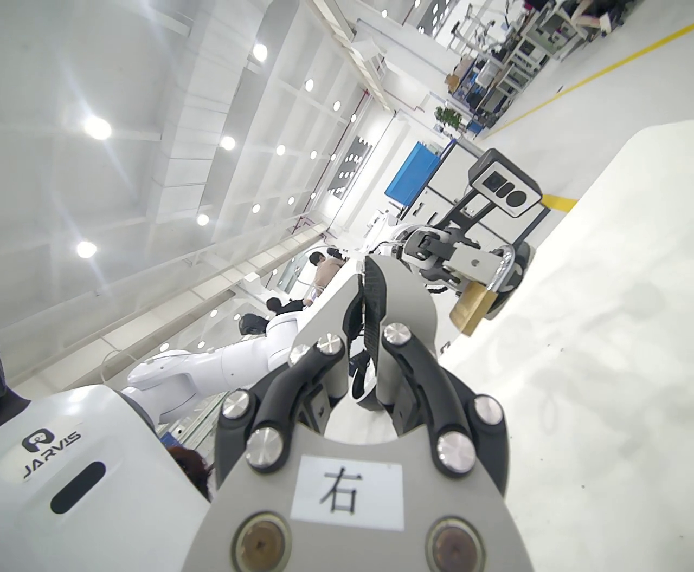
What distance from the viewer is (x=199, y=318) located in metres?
4.889

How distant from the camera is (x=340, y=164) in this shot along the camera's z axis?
6.419 meters

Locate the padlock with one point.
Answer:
(473, 310)

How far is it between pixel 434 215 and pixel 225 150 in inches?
132.52

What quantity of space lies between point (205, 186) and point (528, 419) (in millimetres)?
4629

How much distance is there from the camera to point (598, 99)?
2.090 m

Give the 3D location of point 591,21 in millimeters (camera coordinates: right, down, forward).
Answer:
(2949, -3132, 2717)

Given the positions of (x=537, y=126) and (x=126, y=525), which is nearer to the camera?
(x=126, y=525)

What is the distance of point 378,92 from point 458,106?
71.49 inches

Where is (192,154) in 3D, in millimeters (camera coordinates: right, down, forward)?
(-2068, -1564, 3205)

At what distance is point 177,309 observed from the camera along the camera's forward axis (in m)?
4.380

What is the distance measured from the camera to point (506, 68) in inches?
189.96

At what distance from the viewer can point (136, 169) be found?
2.813m

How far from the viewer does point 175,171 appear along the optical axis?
10.292 ft

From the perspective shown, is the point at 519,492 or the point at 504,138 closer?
the point at 519,492

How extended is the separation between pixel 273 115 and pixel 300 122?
824 millimetres

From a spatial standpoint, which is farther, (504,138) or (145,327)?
(504,138)

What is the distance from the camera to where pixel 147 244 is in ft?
11.426
